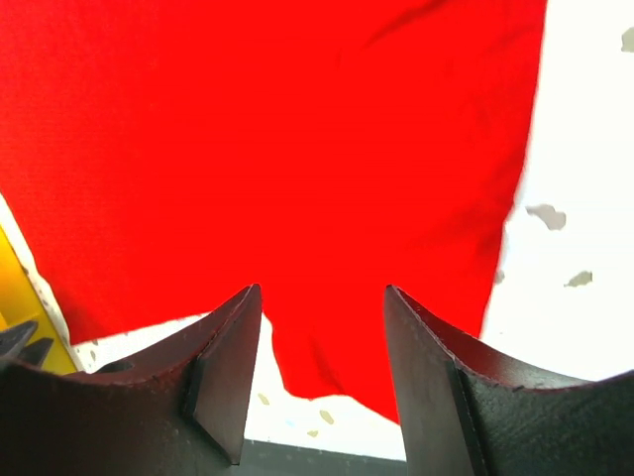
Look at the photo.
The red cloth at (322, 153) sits twenty-four centimetres from the camera.
